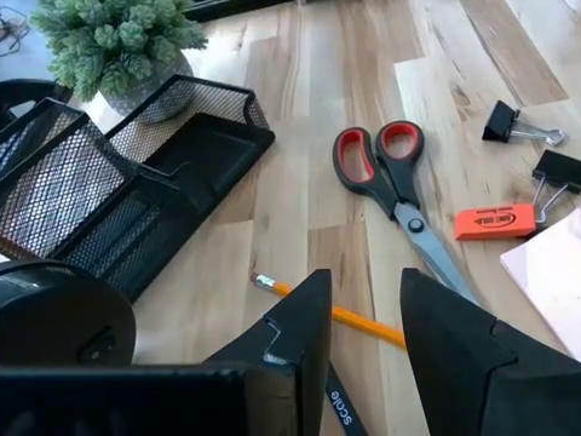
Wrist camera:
### Going sideways from the left border of the picture to the scissors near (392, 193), would the path cross the orange eraser's horizontal position?
No

### Which way would a fan aimed from the scissors at the orange eraser push the air, left or right as seen by the camera?
Right

